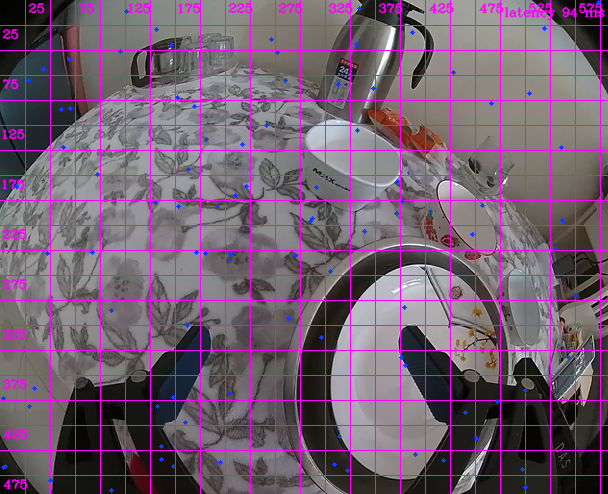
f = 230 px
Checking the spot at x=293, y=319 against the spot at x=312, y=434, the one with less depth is the spot at x=312, y=434.
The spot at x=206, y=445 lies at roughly 13 centimetres from the camera.
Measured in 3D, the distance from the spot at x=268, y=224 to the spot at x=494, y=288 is 35 centimetres.
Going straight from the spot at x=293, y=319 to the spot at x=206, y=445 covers 14 centimetres.
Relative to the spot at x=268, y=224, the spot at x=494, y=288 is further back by 4 centimetres.
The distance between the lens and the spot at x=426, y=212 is 26 centimetres.
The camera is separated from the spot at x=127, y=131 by 26 centimetres.
